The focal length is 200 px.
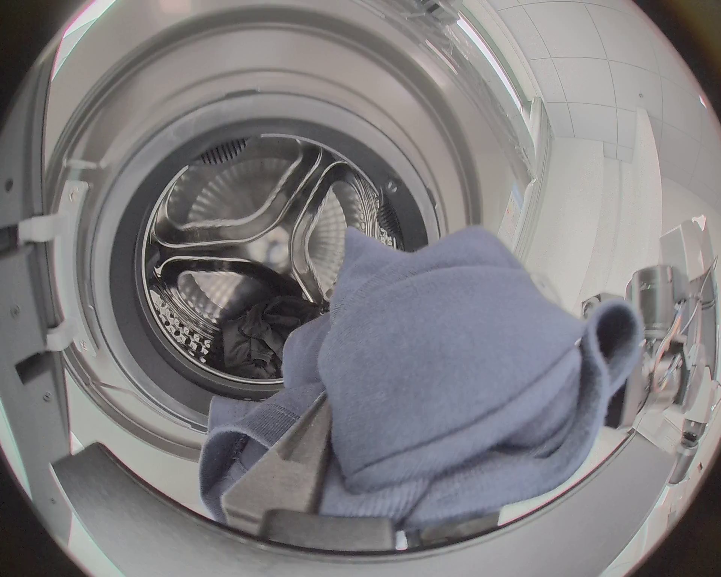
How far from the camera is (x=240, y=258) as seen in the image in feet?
1.126

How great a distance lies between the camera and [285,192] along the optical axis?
13.61 inches

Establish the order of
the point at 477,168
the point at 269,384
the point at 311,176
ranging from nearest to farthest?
1. the point at 477,168
2. the point at 269,384
3. the point at 311,176

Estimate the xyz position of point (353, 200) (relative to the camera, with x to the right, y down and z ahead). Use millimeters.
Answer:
(-21, -205, 435)

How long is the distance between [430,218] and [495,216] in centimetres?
12.6

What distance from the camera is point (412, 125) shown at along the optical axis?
128 mm

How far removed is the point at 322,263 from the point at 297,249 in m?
0.073

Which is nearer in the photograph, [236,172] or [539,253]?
[236,172]

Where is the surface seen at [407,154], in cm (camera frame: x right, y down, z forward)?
(3.5, -10.6, 13.3)

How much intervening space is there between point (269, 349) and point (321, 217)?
0.285m

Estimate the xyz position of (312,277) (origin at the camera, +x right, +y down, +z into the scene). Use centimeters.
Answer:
(-11.2, -2.5, 43.5)

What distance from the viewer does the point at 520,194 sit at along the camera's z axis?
0.233 metres

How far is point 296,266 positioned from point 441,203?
31.6cm

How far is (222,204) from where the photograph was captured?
0.992 feet

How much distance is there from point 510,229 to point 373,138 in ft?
0.844

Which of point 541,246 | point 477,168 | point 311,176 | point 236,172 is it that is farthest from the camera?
point 541,246

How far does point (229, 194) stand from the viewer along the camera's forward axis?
30.4 cm

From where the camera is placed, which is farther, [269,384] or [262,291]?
[262,291]

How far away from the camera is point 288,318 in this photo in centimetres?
34.2

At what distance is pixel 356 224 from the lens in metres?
0.454

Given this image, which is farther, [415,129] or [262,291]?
[262,291]

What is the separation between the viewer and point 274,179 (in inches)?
13.09

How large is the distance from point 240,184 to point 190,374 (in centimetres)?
33.1
